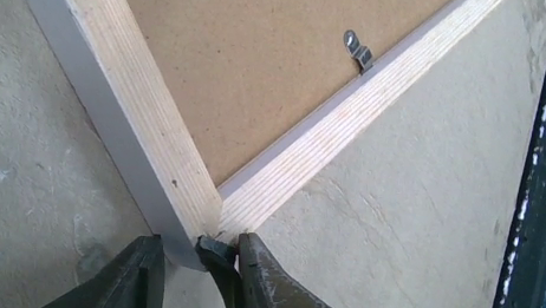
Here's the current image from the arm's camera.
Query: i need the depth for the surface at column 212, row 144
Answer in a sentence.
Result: The distance from the camera to the surface at column 212, row 144 is 158 mm.
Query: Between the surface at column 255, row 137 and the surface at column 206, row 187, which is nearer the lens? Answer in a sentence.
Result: Out of the surface at column 206, row 187 and the surface at column 255, row 137, closest to the camera is the surface at column 206, row 187.
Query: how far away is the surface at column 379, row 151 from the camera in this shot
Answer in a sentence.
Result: Looking through the camera, the surface at column 379, row 151 is about 232 mm away.
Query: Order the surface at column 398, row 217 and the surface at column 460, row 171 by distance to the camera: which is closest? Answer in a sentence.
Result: Of the surface at column 398, row 217 and the surface at column 460, row 171, the lower depth value goes to the surface at column 398, row 217.
